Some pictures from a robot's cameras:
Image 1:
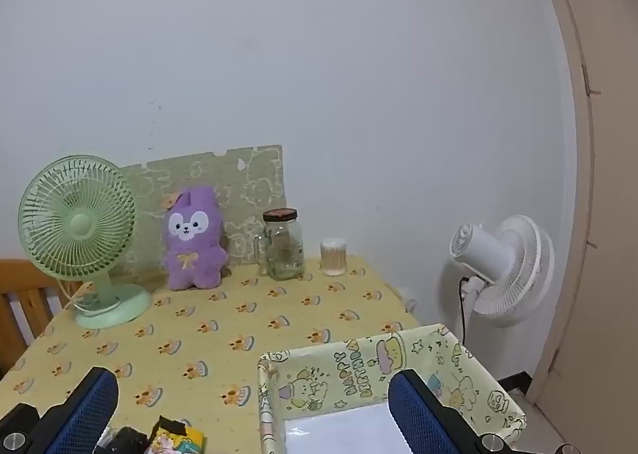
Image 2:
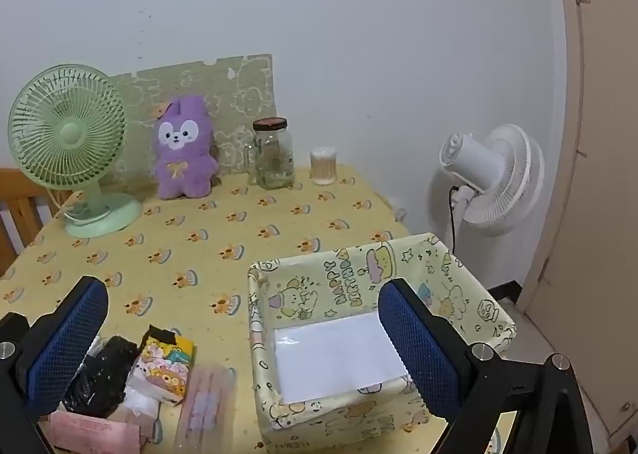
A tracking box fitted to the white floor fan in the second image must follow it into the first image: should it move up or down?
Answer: down
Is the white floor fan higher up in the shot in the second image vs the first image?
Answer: yes
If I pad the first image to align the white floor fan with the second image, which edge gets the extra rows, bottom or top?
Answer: bottom
